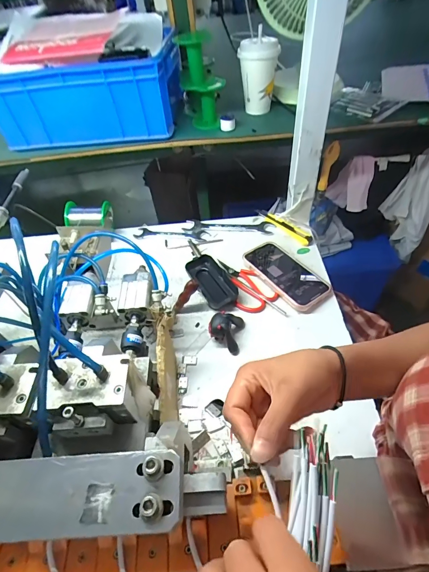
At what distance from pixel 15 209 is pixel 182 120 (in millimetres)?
824

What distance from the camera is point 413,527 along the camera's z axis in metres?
0.228

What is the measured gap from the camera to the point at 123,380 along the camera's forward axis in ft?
0.832

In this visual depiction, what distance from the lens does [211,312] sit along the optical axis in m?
0.511

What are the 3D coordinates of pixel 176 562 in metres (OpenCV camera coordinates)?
(-0.027, 0.192, 0.223)

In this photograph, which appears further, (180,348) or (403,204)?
(403,204)

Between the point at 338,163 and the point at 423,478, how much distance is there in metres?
0.788

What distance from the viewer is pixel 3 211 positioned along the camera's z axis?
0.508 m

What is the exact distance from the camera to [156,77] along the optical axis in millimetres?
524

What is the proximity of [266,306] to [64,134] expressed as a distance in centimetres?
49.7

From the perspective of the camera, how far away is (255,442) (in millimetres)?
232

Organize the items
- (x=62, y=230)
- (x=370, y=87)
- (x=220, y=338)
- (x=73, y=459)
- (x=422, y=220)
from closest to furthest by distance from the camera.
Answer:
(x=73, y=459) < (x=220, y=338) < (x=62, y=230) < (x=370, y=87) < (x=422, y=220)

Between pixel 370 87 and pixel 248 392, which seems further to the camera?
pixel 370 87

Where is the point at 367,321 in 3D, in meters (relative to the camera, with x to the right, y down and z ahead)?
(0.289, 0.066, 0.608)

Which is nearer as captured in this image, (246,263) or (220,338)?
(220,338)

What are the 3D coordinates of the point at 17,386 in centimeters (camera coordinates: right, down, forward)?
(-15.6, 8.0, 25.6)

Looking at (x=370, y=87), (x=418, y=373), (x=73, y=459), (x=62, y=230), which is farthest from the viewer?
(x=370, y=87)

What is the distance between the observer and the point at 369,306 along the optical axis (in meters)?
1.158

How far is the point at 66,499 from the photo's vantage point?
0.185 metres

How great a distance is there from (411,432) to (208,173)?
1505 mm

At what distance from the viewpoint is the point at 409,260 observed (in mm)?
1023

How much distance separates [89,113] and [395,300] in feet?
3.592

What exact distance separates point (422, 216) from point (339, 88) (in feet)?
1.523
